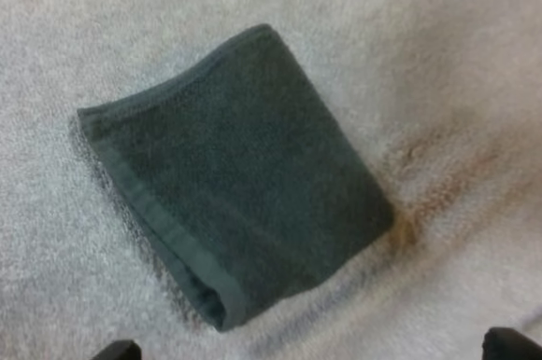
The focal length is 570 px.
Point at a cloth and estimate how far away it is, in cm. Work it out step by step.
Pixel: (248, 188)
Edge pixels: (180, 75), (309, 288)
Apparent span = √((309 − 180)² + (288 − 75)²) = 249 px
Real span ≈ 15.4 cm
Depth = focal length × real span / apparent span = 570 × 15.4 / 249 = 35.3 cm
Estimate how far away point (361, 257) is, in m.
0.365
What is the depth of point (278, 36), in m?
0.390
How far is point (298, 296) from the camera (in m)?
0.342
